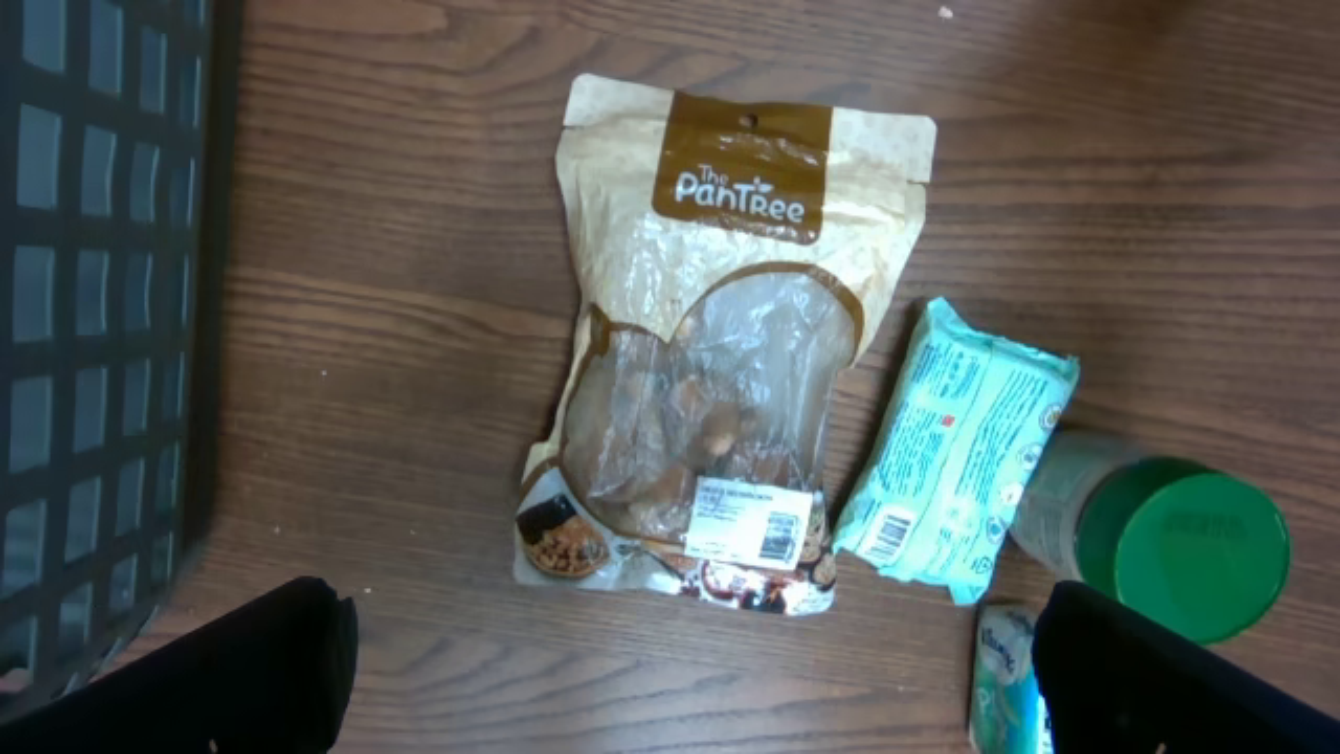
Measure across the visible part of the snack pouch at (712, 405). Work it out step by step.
Real span ≈ 21.5 cm
Edge pixels: (689, 595), (750, 104)
Span in the image = √((750 - 689)² + (595 - 104)²) = 495 px
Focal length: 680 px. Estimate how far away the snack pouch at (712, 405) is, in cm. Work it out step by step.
Depth = focal length × real span / span in the image = 680 × 21.5 / 495 = 29.5 cm
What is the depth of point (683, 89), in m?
0.300
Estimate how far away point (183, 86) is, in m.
0.242
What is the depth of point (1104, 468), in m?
0.267
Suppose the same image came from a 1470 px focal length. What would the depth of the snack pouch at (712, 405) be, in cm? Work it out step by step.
Depth = focal length × real span / span in the image = 1470 × 21.5 / 495 = 63.8 cm
